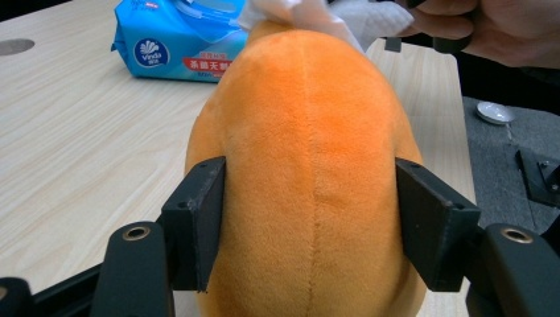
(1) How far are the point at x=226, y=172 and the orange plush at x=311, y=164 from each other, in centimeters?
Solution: 2.6 centimeters.
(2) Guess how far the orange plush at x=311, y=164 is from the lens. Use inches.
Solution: 3.0 inches.
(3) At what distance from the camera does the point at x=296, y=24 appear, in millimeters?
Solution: 112 millimeters.
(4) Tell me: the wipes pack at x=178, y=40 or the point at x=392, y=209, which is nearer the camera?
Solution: The point at x=392, y=209.
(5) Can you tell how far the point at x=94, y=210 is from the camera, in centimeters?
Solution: 18.7 centimeters.
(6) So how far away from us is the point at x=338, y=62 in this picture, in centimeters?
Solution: 8.9 centimeters.
